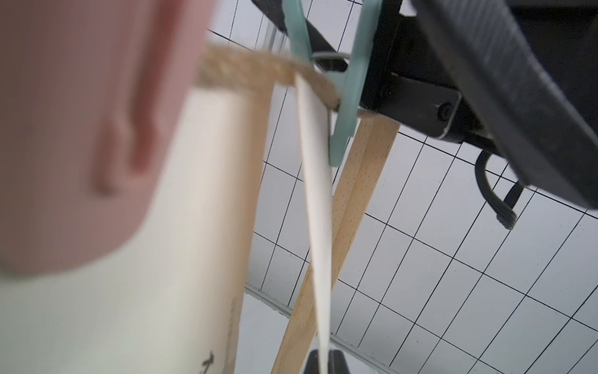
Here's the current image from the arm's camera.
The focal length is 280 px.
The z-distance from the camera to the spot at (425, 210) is 51 cm.
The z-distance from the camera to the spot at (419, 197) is 51 cm.
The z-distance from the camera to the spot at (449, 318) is 53 cm.
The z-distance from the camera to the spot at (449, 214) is 49 cm.
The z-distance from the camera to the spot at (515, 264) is 47 cm.
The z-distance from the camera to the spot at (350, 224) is 22 cm.
